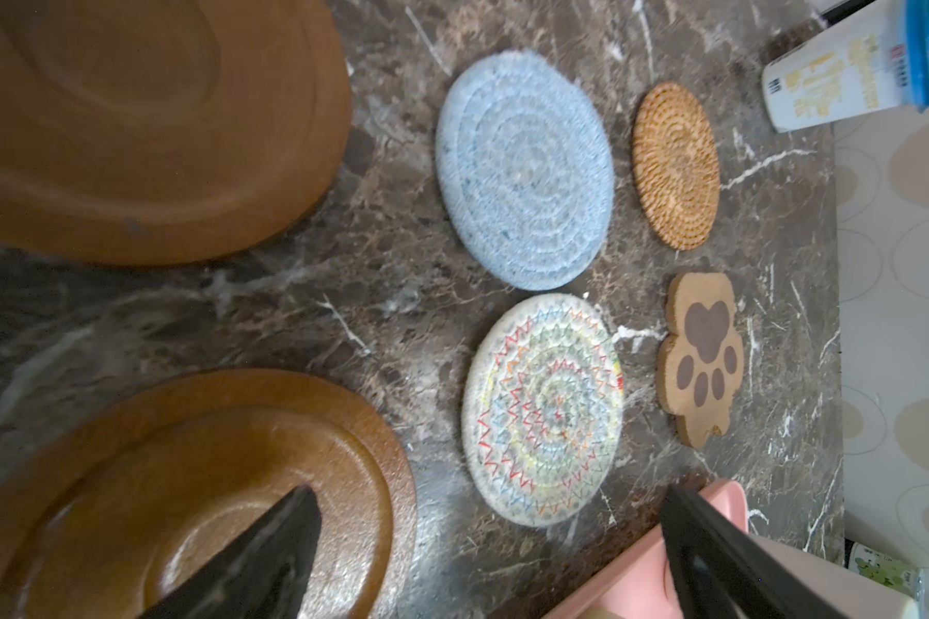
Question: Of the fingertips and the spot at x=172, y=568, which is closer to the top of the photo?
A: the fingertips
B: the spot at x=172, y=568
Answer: A: the fingertips

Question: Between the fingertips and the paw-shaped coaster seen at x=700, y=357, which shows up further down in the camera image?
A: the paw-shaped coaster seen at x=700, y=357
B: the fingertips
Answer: B: the fingertips

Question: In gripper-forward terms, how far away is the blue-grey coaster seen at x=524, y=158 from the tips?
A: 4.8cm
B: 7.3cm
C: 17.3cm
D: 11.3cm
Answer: D: 11.3cm

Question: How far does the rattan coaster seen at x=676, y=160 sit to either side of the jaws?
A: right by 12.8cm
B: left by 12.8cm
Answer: A: right by 12.8cm

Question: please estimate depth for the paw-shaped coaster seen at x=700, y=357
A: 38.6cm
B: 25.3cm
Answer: B: 25.3cm

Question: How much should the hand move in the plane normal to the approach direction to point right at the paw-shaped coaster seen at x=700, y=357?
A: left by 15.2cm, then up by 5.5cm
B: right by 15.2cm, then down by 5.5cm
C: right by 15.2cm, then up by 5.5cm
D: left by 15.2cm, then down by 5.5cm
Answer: B: right by 15.2cm, then down by 5.5cm

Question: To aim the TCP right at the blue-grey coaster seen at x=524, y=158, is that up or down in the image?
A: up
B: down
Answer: A: up

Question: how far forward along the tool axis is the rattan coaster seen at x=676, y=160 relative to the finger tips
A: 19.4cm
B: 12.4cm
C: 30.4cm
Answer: A: 19.4cm

